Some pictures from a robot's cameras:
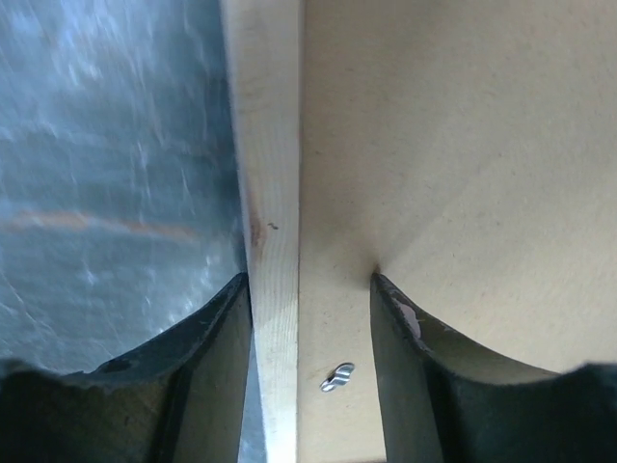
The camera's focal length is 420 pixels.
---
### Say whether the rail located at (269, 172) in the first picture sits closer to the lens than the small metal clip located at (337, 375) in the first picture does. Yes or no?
Yes

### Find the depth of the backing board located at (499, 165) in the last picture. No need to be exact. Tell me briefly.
Estimated at 129 mm.

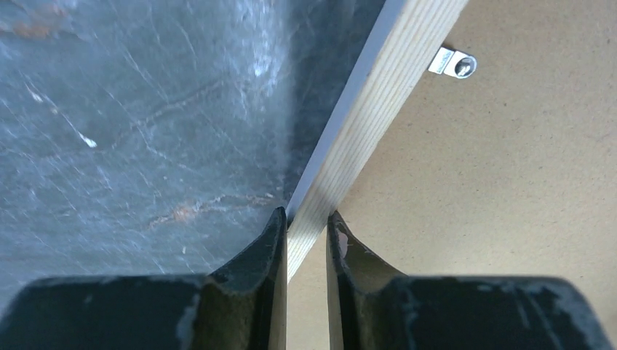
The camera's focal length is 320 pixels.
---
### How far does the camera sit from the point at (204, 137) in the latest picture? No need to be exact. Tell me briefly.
Approximately 136 mm.

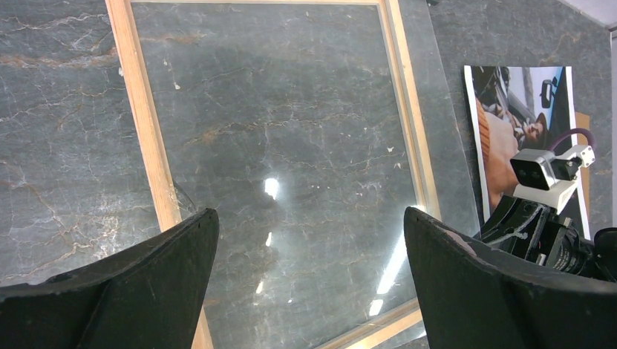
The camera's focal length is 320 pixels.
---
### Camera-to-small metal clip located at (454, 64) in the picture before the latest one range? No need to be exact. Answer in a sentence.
I'd estimate 108 mm.

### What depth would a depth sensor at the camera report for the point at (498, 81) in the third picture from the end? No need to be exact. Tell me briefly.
112 mm.

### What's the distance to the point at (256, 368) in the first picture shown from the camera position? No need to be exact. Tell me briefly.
Roughly 180 mm from the viewpoint.

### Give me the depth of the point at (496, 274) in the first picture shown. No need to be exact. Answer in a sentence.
The camera is 161 mm from the point at (496, 274) in the first picture shown.

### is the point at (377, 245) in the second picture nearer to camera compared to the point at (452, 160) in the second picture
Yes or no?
No

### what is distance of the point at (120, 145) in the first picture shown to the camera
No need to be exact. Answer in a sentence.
The depth is 115 mm.

